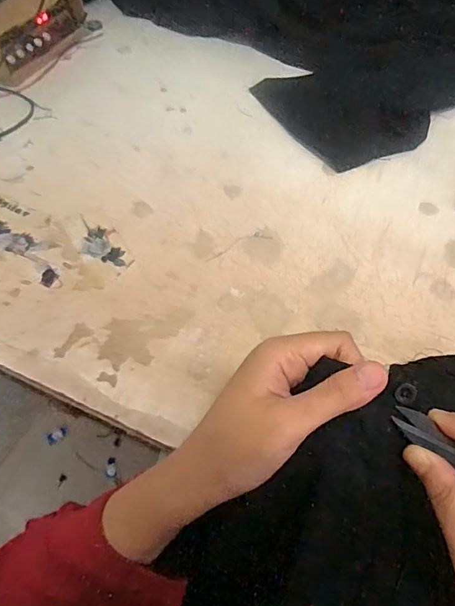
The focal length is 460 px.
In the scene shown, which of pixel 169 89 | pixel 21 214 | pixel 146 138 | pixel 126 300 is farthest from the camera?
pixel 169 89

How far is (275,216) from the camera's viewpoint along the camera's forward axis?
0.518 m

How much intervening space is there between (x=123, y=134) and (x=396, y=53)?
16.40 inches

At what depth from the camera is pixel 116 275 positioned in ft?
1.598

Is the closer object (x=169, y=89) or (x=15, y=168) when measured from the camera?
(x=15, y=168)

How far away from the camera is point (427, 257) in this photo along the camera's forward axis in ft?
1.544

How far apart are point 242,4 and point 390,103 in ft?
0.995

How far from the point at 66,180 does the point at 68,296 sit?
0.548ft

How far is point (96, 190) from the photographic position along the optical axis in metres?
0.549

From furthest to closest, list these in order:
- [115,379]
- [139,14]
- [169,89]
1. [139,14]
2. [169,89]
3. [115,379]

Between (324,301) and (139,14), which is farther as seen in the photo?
(139,14)

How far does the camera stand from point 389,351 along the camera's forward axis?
42.0 cm

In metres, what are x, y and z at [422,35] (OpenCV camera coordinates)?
(0.295, -0.408, 0.626)

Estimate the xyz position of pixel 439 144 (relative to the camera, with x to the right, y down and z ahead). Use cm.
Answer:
(28.4, -21.3, 56.6)

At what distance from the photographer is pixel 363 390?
219 millimetres

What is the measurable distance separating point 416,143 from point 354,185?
12.3 centimetres

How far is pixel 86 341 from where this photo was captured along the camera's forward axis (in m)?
0.446

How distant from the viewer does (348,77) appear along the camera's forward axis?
629 millimetres

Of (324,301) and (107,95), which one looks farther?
(107,95)

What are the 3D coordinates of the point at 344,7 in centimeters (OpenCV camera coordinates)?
(17.8, -45.3, 64.0)

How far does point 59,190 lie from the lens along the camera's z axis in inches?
21.86

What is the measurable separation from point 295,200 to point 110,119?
0.280m

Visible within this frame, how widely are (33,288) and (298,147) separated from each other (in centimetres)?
35.6
